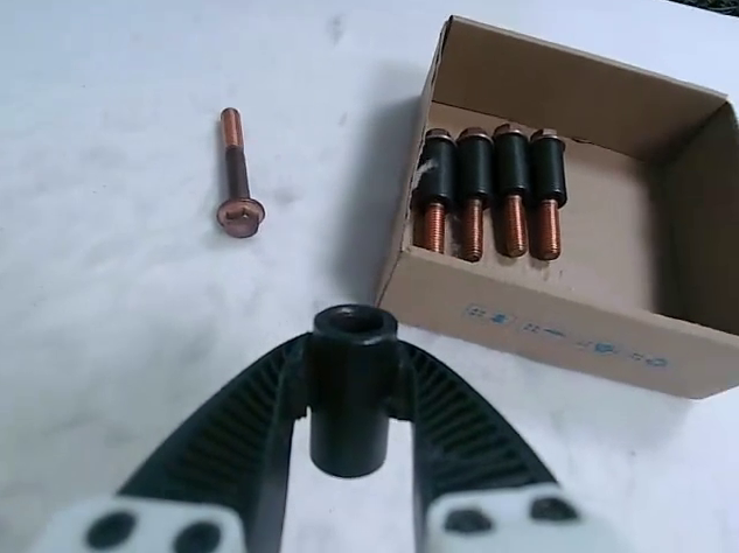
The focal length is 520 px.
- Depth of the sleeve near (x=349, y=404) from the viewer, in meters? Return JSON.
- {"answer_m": 0.123}
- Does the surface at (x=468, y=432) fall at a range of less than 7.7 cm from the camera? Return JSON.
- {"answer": false}
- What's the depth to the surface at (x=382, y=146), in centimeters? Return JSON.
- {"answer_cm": 28.1}
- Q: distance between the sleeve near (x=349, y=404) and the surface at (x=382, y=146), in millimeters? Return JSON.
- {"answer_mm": 187}
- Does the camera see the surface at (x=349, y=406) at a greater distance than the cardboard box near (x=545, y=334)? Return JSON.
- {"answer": false}
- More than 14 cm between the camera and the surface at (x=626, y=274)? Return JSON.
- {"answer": true}
